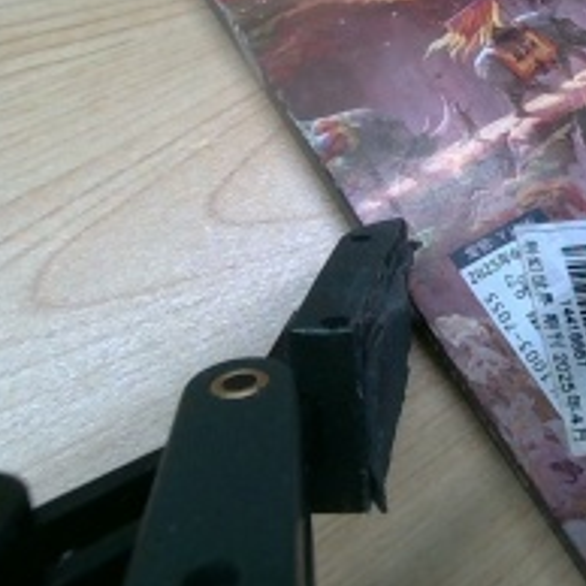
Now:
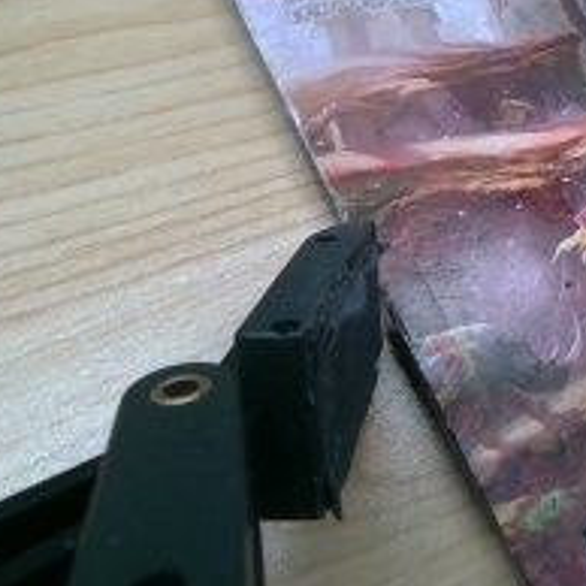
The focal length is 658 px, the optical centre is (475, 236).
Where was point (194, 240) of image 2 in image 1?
out of view
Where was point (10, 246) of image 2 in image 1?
out of view
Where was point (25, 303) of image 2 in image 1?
out of view
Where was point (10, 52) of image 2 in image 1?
out of view
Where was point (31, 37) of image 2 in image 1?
out of view
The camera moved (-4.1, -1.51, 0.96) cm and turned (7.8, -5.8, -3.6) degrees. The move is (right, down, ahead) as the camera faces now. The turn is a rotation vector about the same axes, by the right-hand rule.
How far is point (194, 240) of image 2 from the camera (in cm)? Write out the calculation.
Match in image 1: out of view, so can't triangulate
Estimated depth ≈ 11.7 cm
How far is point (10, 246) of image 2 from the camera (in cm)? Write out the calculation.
Match in image 1: out of view, so can't triangulate
Estimated depth ≈ 11.1 cm
